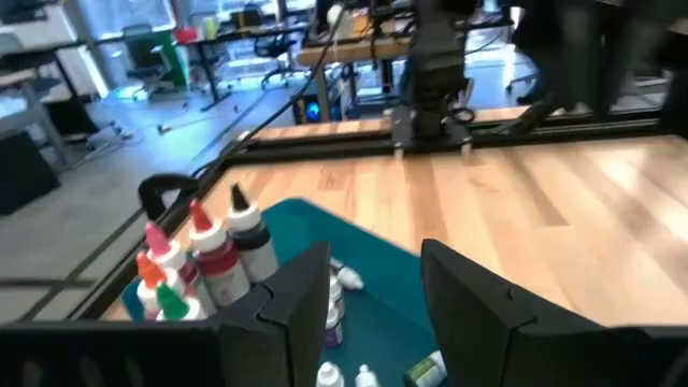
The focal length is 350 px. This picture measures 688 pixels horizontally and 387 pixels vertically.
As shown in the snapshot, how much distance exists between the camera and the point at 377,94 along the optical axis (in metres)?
2.920

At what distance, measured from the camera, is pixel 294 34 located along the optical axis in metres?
3.932

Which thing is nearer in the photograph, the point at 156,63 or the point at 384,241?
the point at 384,241

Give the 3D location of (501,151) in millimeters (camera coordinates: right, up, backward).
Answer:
(248, 73, -555)

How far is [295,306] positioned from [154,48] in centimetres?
517.3

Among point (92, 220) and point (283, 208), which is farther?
point (92, 220)

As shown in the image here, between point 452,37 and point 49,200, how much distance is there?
319.5cm

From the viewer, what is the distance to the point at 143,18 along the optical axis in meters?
4.210

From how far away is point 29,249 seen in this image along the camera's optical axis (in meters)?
2.057

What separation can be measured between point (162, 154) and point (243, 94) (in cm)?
165.4

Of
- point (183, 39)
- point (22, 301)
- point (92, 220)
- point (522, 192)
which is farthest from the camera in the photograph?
point (183, 39)

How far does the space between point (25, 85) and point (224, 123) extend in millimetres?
1641

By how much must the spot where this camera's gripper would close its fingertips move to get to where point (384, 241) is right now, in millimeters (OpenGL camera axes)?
(22, -19, -184)

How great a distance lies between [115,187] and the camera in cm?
263.9

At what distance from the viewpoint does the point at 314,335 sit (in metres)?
0.081

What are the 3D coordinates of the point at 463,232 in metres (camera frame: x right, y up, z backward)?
(0.133, -0.041, -0.394)

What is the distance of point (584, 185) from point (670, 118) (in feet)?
0.726

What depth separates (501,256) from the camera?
35.5 cm

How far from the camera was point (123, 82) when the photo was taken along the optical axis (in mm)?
4476

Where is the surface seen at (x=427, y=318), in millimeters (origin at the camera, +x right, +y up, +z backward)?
(67, -102, -289)

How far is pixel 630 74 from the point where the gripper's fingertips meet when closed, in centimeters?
18.4

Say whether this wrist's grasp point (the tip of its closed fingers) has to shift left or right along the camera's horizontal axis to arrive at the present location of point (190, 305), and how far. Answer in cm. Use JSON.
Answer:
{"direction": "left", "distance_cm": 10.7}

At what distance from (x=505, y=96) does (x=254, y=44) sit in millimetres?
2870

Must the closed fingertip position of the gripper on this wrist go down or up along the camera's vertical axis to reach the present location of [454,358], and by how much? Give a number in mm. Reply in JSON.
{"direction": "down", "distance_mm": 19}

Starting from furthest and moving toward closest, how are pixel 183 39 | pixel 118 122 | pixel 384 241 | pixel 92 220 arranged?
1. pixel 118 122
2. pixel 183 39
3. pixel 92 220
4. pixel 384 241

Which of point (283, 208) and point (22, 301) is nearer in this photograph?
point (283, 208)

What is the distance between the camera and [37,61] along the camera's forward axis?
317.7cm
